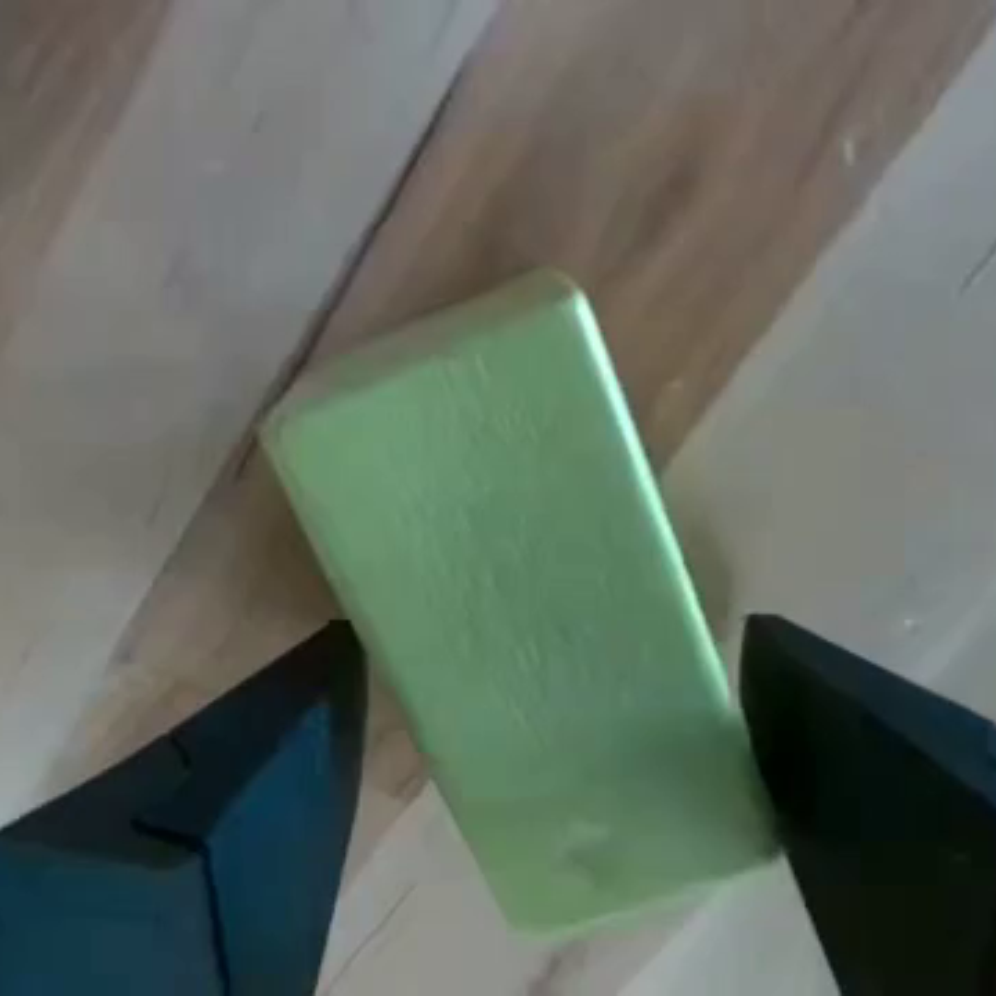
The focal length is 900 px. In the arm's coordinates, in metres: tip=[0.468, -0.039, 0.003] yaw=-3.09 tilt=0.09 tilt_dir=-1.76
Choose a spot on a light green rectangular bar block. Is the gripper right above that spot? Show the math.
Light green rectangular bar block: at (518, 704)
Spot straight below the gripper: (566, 654)
Gap right in the image ≈ -0.007 m
Gap up in the image ≈ 0.003 m
Image right, in the arm's axes = (cos(yaw), sin(yaw)) = (cos(-3.09), sin(-3.09)) = (-0.999, -0.052)
Image up, in the arm's axes = (-sin(yaw), cos(yaw)) = (0.052, -0.999)
Move = gap right × image right + gap up × image up = -0.007 × (-0.999, -0.052) + 0.003 × (0.052, -0.999) = (0.007, -0.003) m
Goal = tip + move = (0.468, -0.039) + (0.007, -0.003) = (0.475, -0.042) m
Distance to move = √(0.007² + (-0.003)²) = 0.008 m
Lined up (within 0.02 m)? 0.008 < 0.02, so yes
